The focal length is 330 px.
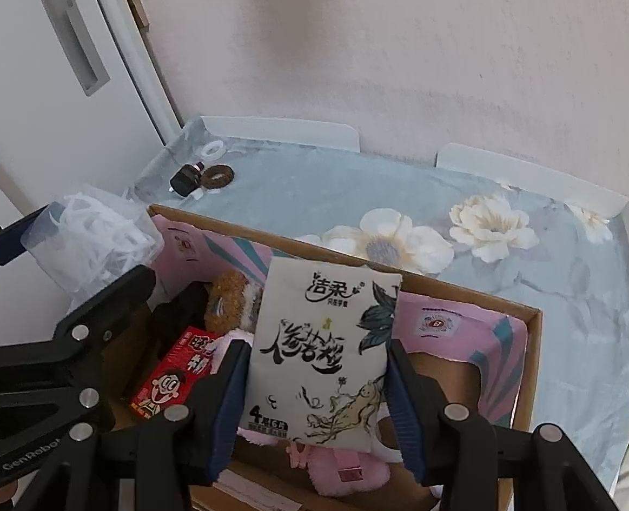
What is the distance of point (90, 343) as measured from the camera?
9.5 cm

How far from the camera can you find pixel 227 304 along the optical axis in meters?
0.271

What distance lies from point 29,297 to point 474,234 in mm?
534

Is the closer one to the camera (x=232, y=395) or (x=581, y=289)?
(x=232, y=395)

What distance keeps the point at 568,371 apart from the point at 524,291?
0.308 ft

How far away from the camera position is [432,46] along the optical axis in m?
0.266

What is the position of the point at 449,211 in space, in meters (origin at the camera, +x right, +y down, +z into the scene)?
(0.153, -0.050, 0.351)

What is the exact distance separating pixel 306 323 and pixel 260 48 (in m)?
0.360

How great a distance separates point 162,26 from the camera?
1.080 feet

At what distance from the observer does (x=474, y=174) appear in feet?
1.182

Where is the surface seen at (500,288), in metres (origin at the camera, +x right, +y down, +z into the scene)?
(0.182, 0.032, 0.285)

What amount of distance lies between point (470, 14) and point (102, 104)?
1.427ft

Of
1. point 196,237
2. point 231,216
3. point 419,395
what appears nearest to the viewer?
point 419,395

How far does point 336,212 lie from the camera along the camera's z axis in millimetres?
376

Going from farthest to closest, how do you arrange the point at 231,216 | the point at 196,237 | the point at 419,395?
1. the point at 231,216
2. the point at 196,237
3. the point at 419,395

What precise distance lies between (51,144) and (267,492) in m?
0.447

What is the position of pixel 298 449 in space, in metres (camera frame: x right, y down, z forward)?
(-0.011, 0.136, 0.203)

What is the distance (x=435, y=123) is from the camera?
1.103 feet

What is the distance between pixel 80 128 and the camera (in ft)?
1.060

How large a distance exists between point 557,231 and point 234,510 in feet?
1.329

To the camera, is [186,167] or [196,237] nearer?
[196,237]

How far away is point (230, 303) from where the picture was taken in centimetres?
27.0

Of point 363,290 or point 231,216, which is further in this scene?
point 231,216
